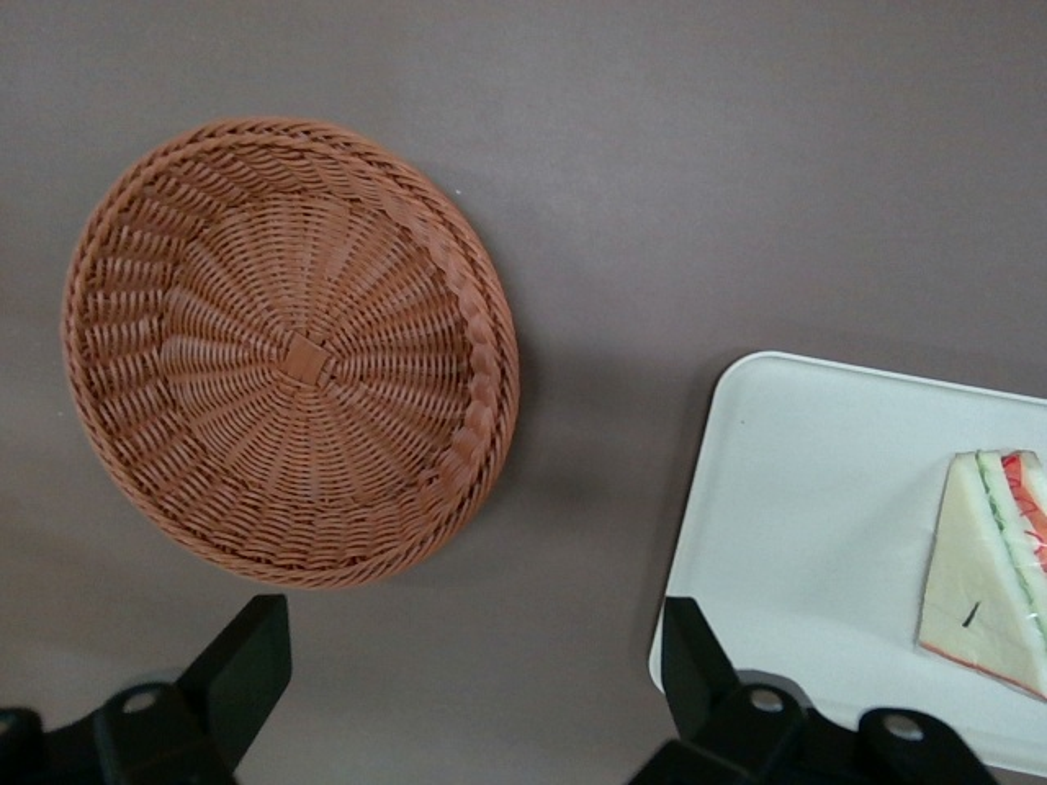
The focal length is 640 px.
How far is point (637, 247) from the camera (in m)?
0.403
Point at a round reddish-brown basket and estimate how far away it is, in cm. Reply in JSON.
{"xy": [288, 339], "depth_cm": 42.7}
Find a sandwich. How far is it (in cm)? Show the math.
Pixel: (984, 620)
Opposite edges: (982, 452), (982, 671)
Size in the image = 671 − 452 = 219 px
Physical size ≈ 13.4 cm
Distance from the camera = focal length × physical size ÷ size in the image = 640 × 13.4 ÷ 219 = 39.2 cm
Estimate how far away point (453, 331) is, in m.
0.413
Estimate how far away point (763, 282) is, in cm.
40.0
